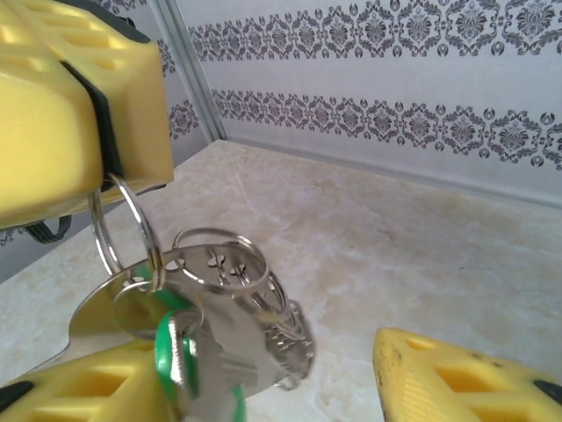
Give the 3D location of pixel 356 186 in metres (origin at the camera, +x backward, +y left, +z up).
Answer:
(-0.543, -0.119, 0.044)

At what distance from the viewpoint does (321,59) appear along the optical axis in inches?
21.46

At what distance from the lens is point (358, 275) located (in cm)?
40.8

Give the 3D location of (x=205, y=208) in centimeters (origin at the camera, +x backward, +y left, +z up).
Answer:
(-60.5, 13.3, 1.0)

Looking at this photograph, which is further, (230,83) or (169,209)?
(230,83)

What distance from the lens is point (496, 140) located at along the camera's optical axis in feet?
1.43

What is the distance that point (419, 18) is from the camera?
0.42m

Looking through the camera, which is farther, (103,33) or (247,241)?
(247,241)

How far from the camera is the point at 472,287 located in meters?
0.36

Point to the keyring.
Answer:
(112, 230)

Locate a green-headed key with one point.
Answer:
(176, 365)

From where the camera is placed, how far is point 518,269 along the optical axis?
360 mm

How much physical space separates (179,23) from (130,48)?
756 millimetres

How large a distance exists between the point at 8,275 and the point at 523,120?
845 mm

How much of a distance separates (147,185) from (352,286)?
358 millimetres

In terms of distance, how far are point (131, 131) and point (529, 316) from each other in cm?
38.2

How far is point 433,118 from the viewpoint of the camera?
1.570 feet

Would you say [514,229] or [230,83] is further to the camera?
[230,83]

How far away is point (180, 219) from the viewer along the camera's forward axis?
1.971 feet
